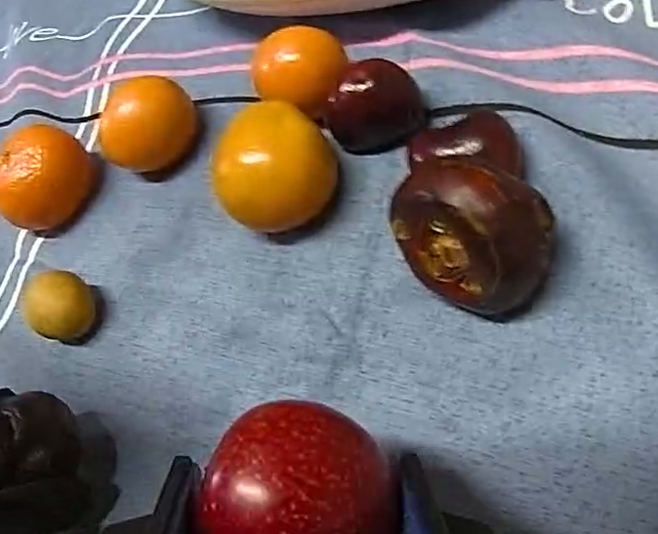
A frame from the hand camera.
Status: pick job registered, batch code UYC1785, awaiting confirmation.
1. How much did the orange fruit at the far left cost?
Can't tell from the photo
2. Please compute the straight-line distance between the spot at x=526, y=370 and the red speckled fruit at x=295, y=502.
It's about 7.5 centimeters.
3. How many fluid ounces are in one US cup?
There are 8 US fluid ounces in one US cup.
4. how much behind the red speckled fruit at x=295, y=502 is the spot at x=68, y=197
I'd say 13.7 centimeters.
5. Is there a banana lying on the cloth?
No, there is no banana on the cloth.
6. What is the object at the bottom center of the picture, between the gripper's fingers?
A round red fruit with pale speckles
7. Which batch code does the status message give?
The batch code is UYC1785.
